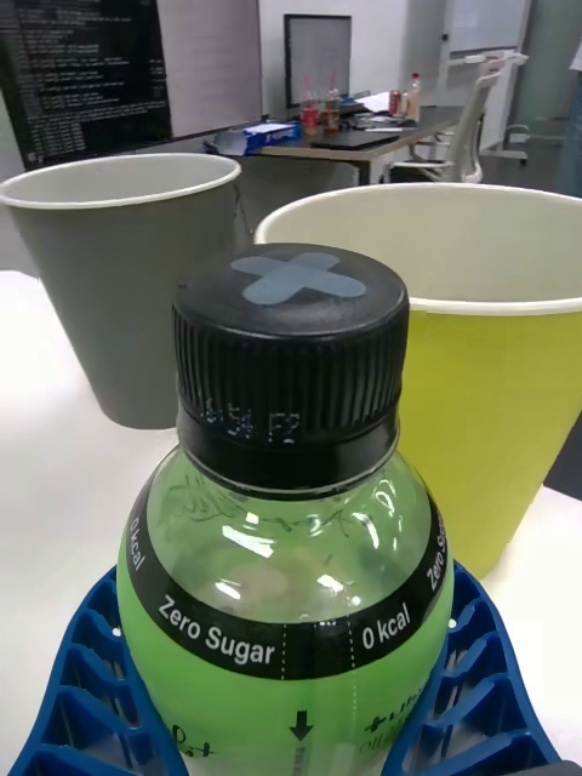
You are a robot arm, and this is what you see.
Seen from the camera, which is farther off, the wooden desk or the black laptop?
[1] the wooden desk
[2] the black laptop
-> [1] the wooden desk
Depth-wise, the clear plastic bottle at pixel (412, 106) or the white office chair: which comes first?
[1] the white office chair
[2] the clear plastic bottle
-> [1] the white office chair
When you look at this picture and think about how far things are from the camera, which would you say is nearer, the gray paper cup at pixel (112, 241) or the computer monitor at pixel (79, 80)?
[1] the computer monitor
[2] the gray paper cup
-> [2] the gray paper cup
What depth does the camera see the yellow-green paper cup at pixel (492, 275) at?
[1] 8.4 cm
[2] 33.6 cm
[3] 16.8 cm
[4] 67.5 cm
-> [2] 33.6 cm
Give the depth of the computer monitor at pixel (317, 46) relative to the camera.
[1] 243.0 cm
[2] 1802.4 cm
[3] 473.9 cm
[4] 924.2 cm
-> [1] 243.0 cm
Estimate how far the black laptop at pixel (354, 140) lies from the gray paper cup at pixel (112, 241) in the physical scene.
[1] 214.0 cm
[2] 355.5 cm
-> [1] 214.0 cm
